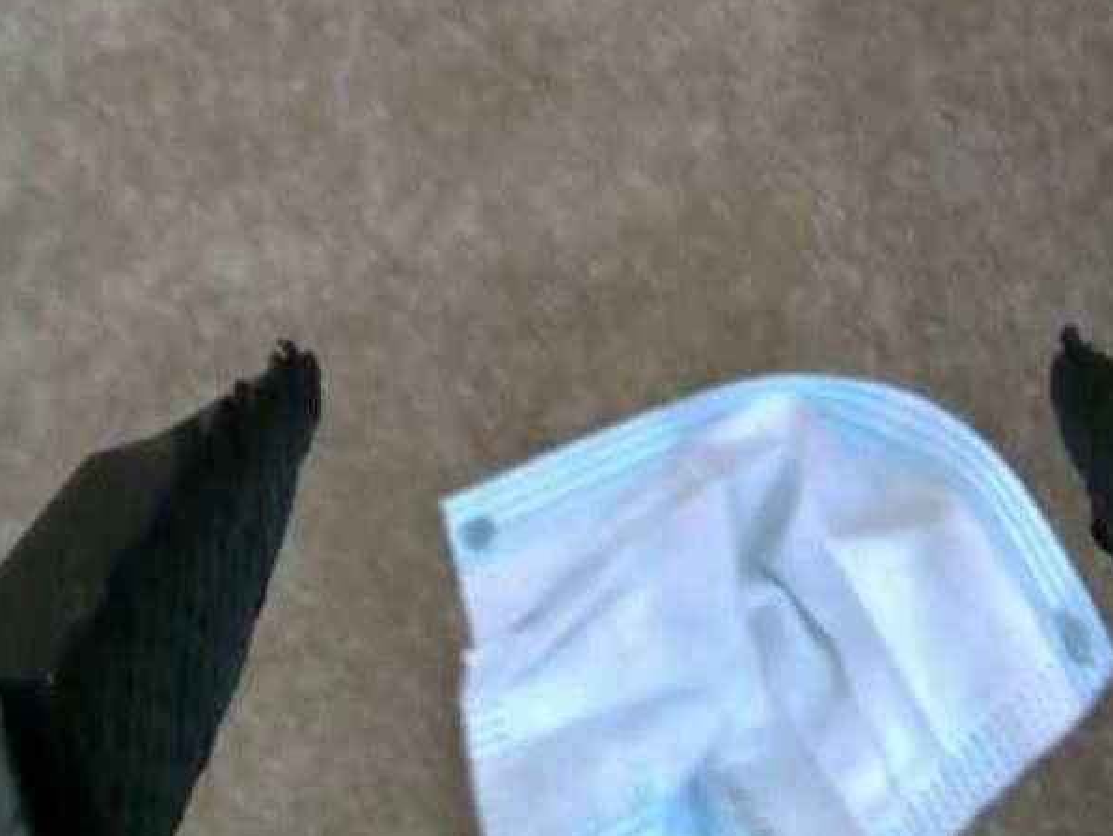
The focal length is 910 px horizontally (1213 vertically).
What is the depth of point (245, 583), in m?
0.10
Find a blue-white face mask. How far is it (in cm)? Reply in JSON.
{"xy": [782, 624], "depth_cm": 18.7}
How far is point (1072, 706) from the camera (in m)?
0.16
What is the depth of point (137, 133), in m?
0.25
